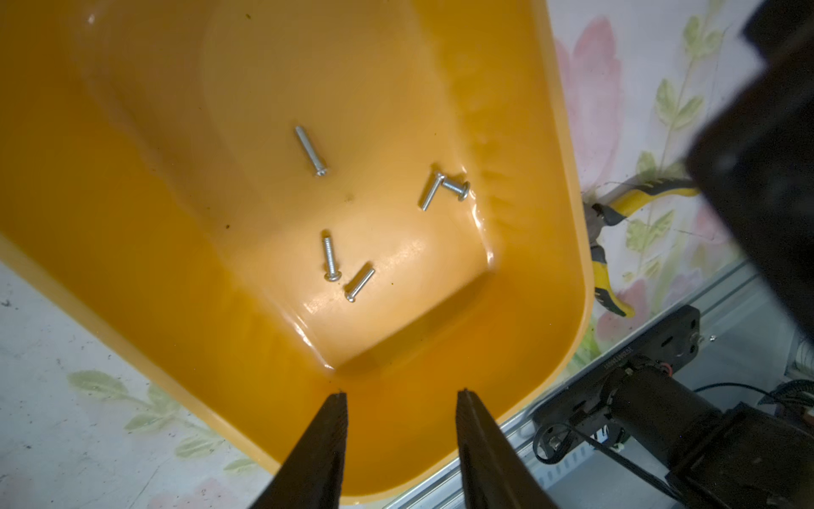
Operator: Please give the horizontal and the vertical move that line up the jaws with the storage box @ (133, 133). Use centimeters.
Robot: 11.1 cm left, 7.5 cm up.
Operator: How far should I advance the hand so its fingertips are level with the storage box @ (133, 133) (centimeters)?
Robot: 6.3 cm.
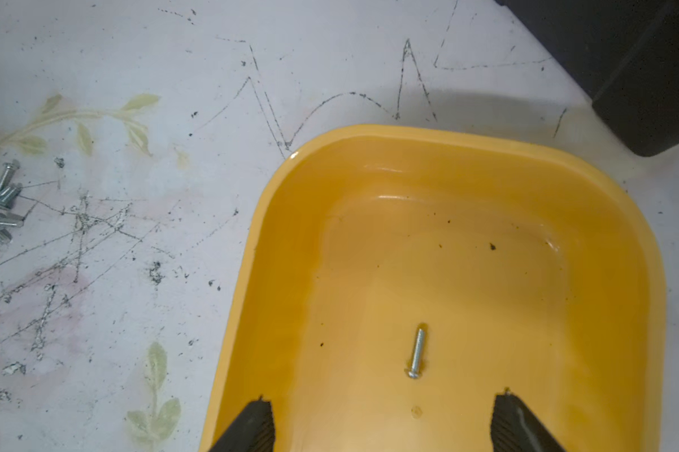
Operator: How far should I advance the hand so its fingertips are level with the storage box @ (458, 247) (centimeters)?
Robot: 11.8 cm.
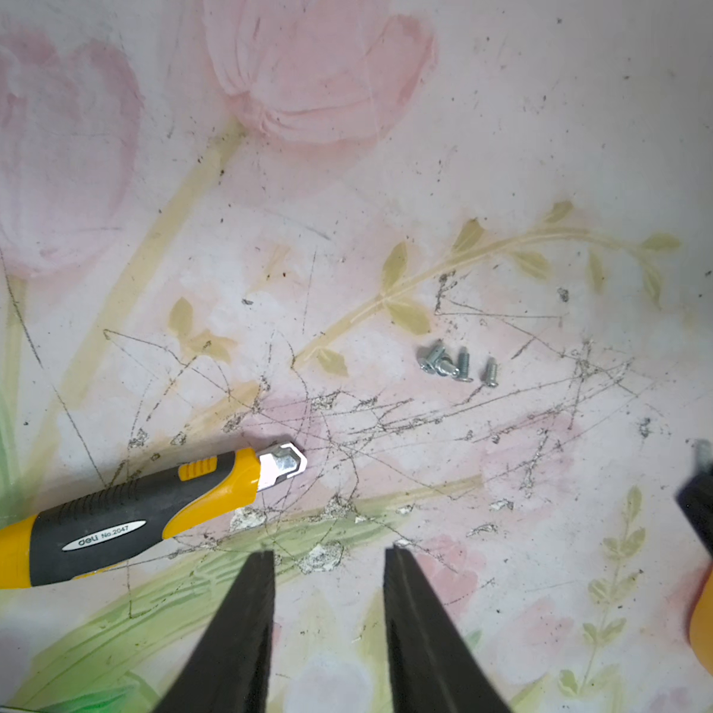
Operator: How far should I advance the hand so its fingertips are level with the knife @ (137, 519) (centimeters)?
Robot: 7.7 cm.
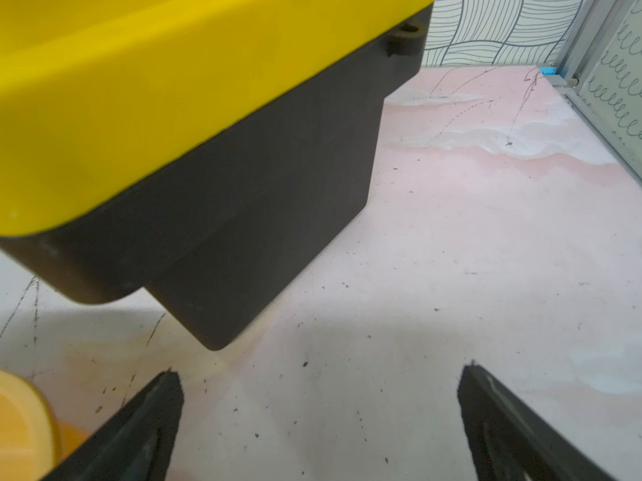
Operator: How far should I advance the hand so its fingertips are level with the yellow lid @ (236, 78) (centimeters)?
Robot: 1.9 cm.
